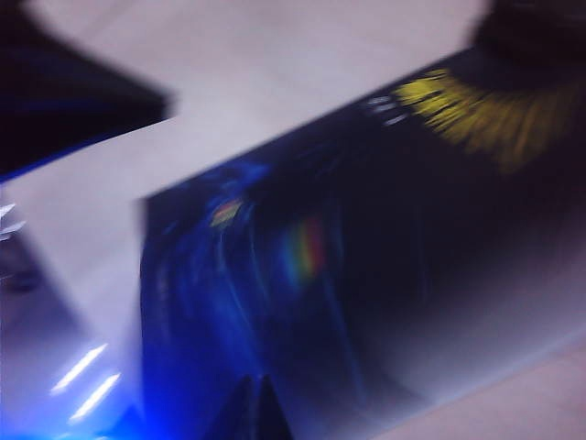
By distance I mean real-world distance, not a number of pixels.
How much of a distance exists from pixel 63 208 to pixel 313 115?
0.218 meters

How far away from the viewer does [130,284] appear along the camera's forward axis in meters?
0.300

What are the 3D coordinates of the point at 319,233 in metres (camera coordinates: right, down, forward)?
(0.013, 0.009, 0.255)

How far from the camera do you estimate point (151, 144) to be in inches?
13.73

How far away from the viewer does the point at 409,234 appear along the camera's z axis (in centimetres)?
24.5

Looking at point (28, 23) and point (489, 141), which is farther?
point (489, 141)

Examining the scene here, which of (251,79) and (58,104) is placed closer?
(58,104)

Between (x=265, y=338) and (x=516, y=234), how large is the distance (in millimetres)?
155

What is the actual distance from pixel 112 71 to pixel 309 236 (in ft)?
0.448

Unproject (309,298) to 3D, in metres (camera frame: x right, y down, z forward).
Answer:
(0.006, 0.046, 0.242)

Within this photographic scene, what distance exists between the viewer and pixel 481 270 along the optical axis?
232 mm

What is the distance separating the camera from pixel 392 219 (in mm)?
250

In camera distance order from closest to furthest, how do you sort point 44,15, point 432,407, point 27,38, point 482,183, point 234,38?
point 27,38 → point 432,407 → point 482,183 → point 234,38 → point 44,15

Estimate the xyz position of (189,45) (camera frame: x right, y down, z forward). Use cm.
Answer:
(-10.0, -16.0, 38.6)

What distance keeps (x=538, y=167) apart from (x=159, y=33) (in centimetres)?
34.9

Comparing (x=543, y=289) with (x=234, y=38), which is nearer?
(x=543, y=289)

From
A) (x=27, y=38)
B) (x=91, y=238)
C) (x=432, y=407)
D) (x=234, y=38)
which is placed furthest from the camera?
(x=234, y=38)

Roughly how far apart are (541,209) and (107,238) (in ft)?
0.975

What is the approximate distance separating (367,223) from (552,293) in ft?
0.342

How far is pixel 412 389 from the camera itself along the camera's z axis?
0.221 meters

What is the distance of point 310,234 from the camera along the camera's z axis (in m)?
0.256

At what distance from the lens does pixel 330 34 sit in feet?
1.147

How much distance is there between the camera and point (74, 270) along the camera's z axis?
1.040ft
